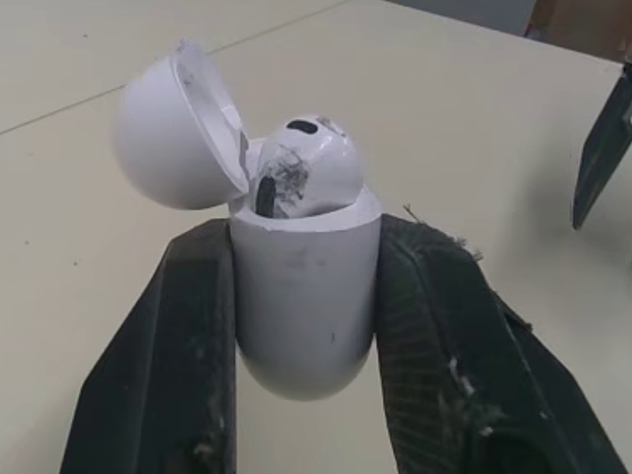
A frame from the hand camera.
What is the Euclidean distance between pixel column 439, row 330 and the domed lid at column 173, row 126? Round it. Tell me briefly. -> Estimated: 4 cm.
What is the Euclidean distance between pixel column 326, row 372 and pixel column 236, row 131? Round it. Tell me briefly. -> Estimated: 3 cm.
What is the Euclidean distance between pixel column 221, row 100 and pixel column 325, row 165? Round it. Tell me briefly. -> Estimated: 2 cm.
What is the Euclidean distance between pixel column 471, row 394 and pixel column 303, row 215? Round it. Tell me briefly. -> Estimated: 3 cm.
